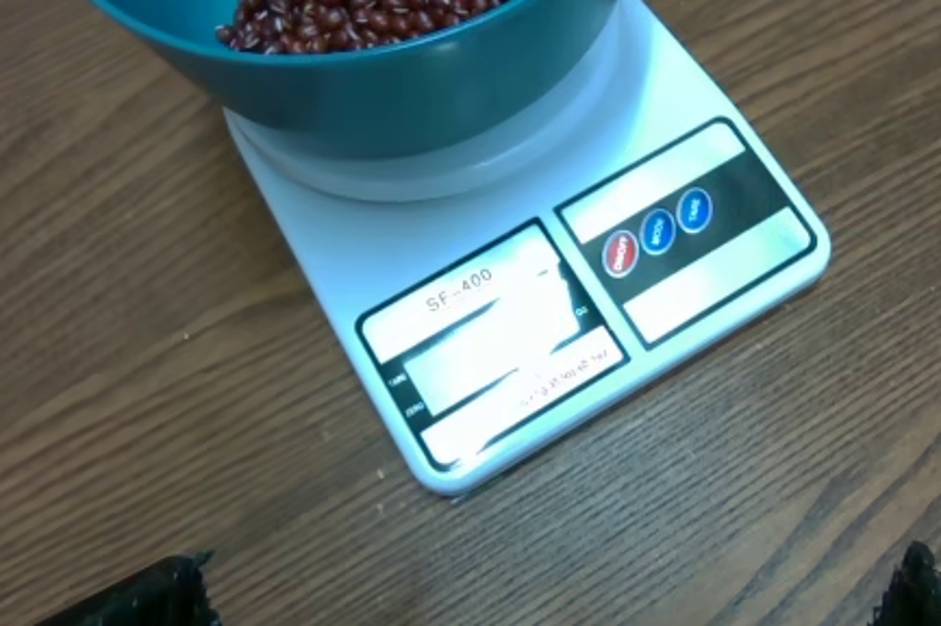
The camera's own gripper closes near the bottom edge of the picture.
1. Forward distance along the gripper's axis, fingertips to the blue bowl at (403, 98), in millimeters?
110 mm or so.
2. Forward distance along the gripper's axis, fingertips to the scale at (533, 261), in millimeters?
145 mm or so.
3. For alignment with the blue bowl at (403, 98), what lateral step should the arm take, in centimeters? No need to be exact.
Around 4 cm left.
